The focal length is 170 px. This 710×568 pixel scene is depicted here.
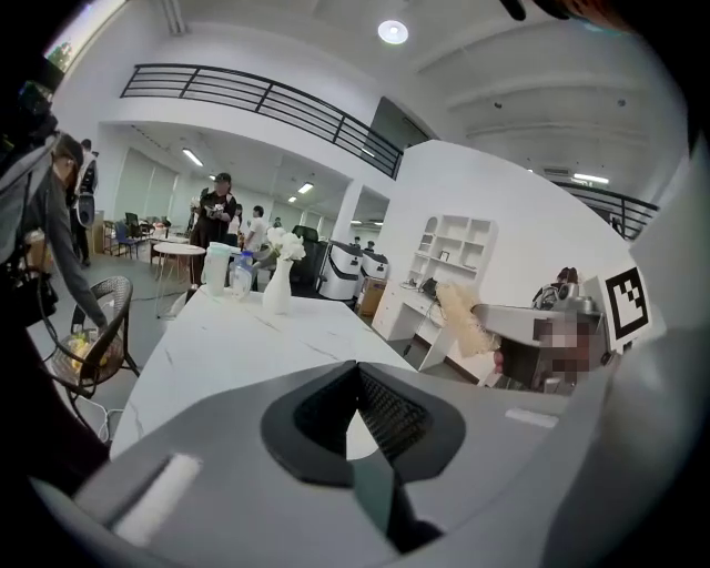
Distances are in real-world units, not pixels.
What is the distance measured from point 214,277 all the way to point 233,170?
5269 millimetres

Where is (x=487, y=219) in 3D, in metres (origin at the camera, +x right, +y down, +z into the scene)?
(1.810, -0.831, 1.843)

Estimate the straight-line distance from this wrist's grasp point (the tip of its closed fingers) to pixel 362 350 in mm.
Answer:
469

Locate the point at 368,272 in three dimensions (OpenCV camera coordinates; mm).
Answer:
(259, -139, 2919)

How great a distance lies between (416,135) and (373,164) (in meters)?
2.052

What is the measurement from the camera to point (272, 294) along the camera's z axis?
562 millimetres

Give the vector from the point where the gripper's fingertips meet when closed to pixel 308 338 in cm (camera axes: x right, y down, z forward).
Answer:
(-15.3, 13.5, 40.1)

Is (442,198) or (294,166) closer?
(442,198)

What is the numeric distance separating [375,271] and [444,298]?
9.233 ft

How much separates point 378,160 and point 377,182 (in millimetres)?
620

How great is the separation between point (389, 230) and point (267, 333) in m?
3.336

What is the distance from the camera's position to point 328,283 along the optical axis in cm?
247.5

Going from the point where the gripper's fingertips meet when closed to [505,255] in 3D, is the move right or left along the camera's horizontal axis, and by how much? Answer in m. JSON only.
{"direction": "right", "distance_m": 1.856}

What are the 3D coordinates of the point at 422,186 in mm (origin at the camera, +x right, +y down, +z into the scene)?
(1302, -1791, 2836)

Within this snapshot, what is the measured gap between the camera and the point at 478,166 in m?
1.922

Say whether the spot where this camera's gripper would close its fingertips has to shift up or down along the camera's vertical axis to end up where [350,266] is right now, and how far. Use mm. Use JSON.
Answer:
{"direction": "up", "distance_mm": 260}

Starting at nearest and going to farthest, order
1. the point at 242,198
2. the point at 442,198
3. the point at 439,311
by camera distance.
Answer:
the point at 439,311, the point at 442,198, the point at 242,198

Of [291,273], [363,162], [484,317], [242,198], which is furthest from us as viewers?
[242,198]

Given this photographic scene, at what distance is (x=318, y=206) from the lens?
4.794 meters

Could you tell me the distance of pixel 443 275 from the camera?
7.535ft

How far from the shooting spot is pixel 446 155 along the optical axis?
7.880 feet

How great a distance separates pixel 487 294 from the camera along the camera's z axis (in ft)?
5.838

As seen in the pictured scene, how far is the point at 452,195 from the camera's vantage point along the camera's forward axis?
2303mm

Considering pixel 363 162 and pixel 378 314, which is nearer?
pixel 378 314

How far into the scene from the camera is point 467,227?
76.16 inches

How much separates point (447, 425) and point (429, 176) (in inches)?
141.33

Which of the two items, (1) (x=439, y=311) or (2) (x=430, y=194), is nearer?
(1) (x=439, y=311)
